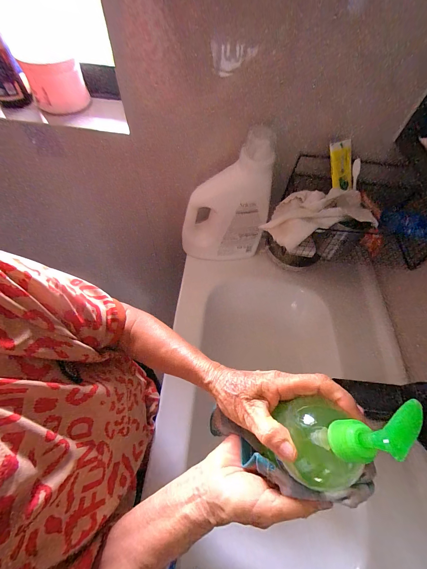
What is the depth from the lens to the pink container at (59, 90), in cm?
46.8
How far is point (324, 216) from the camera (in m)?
0.41
